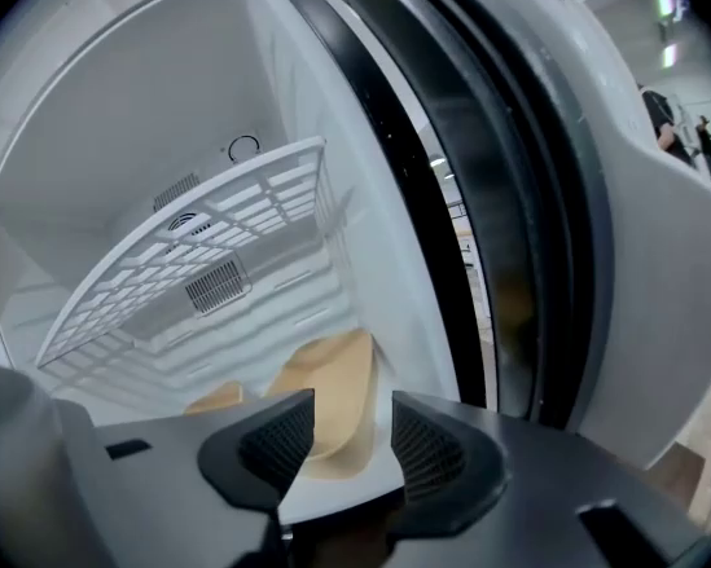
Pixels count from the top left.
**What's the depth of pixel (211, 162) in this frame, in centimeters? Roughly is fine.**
23

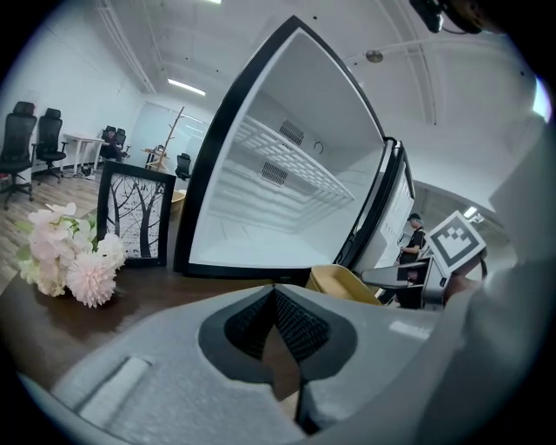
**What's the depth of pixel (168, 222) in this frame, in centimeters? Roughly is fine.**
18

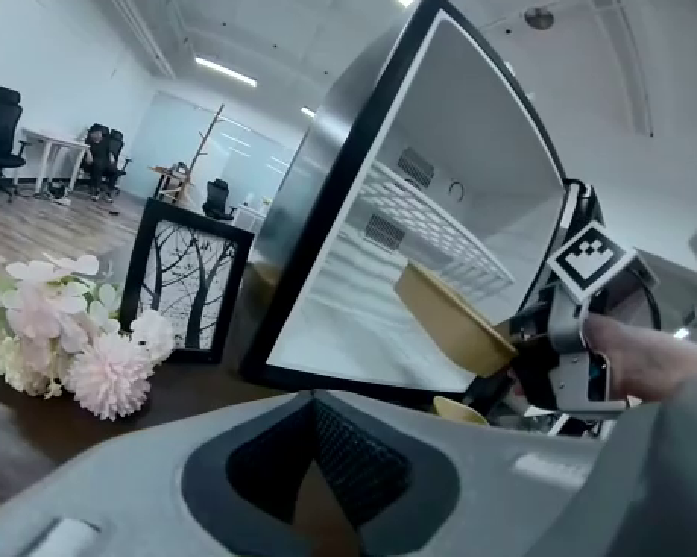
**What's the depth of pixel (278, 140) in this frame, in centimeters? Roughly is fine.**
412

